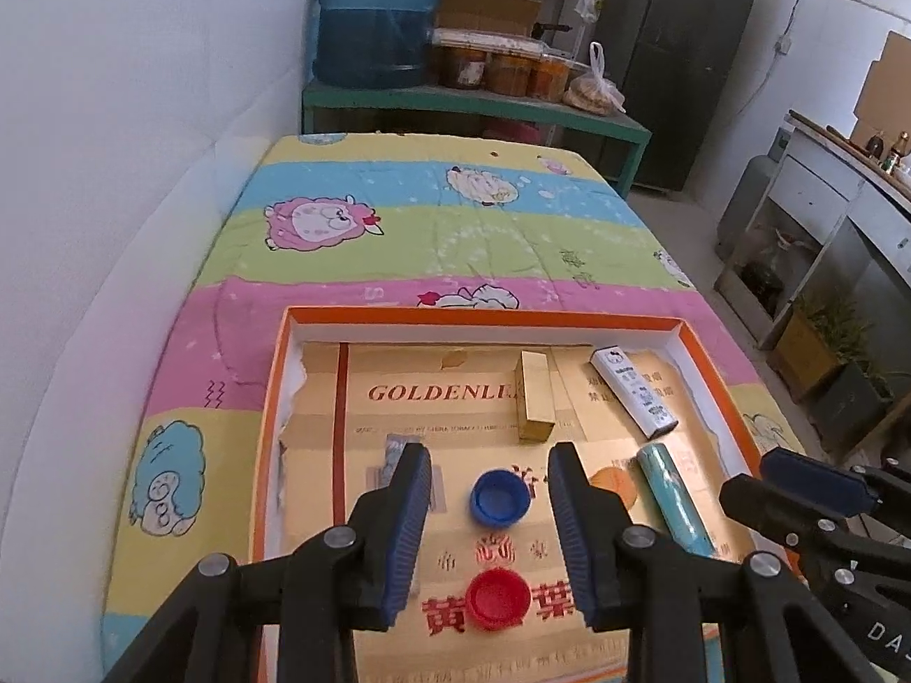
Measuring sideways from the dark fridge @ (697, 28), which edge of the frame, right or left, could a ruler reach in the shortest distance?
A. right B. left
A. right
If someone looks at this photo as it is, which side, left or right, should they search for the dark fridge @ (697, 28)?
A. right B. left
A. right
